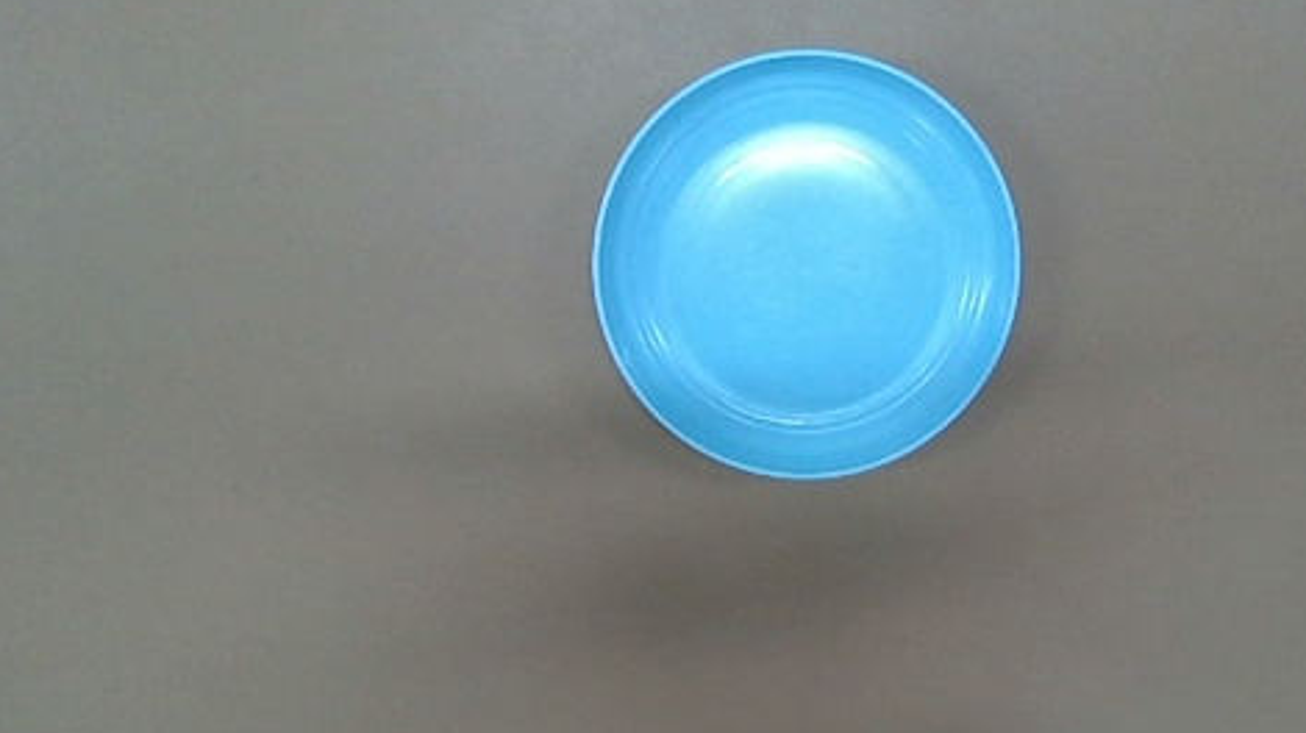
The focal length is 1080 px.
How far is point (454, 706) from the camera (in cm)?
57.3
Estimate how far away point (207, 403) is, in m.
0.527
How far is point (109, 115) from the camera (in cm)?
49.2
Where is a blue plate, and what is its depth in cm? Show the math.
Pixel: (809, 256)
Edges: (593, 263), (1018, 263)
Size in pixels = 1018 - 593 = 425 px
Real size ≈ 19.7 cm
Distance = focal length · real size / size in pixels = 1080 · 19.7 / 425 = 50.1 cm
